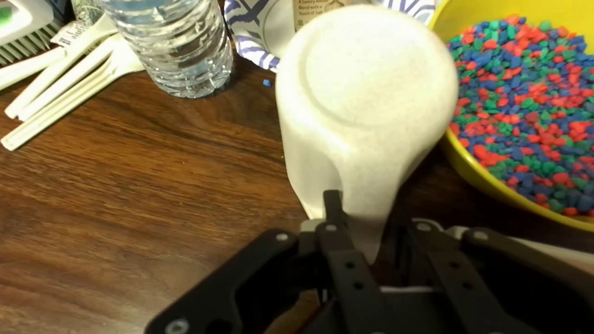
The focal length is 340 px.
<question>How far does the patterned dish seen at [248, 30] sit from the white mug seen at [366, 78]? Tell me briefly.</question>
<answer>Close to 14.0 centimeters.</answer>
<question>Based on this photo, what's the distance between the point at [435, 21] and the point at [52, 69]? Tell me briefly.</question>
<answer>Close to 26.9 centimeters.</answer>
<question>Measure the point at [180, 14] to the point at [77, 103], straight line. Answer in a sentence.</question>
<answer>I get 12.6 centimeters.</answer>
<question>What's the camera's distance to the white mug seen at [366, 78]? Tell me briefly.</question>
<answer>Depth: 12.8 centimeters.</answer>
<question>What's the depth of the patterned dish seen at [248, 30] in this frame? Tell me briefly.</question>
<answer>Roughly 23.7 centimeters.</answer>
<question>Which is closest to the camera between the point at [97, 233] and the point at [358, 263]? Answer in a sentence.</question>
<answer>It's the point at [358, 263].</answer>
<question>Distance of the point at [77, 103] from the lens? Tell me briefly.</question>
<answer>About 25.3 centimeters from the camera.</answer>
